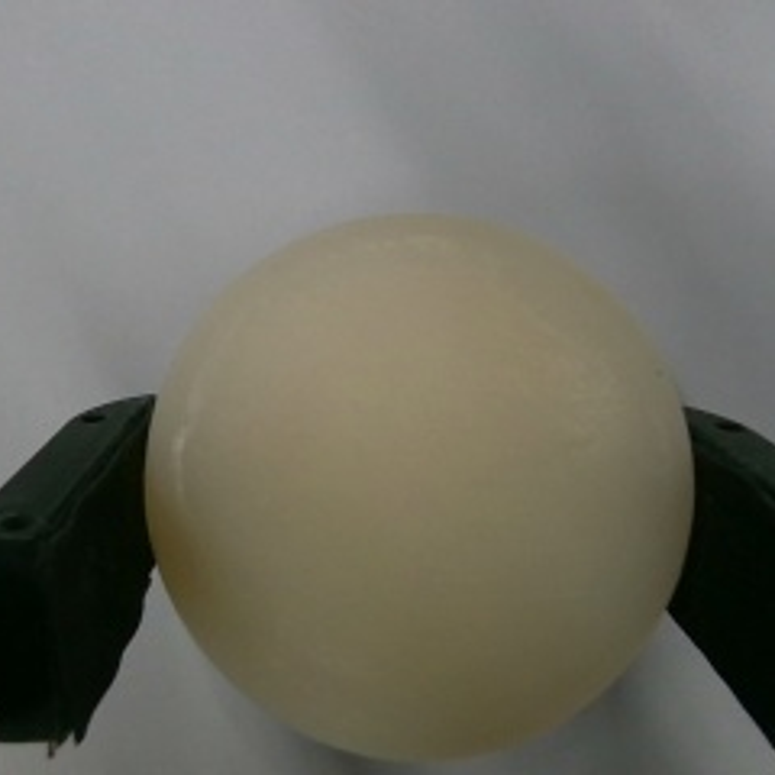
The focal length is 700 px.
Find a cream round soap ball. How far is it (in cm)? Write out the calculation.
Pixel: (421, 450)
Opposite edges: (146, 487), (689, 487)
Size in pixels = 689 - 146 = 543 px
Real size ~ 6.2 cm
Distance from the camera = focal length * real size / size in pixels = 700 * 6.2 / 543 = 8.0 cm
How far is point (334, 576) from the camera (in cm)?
7.6
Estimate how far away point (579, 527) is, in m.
0.075
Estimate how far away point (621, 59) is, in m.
0.109
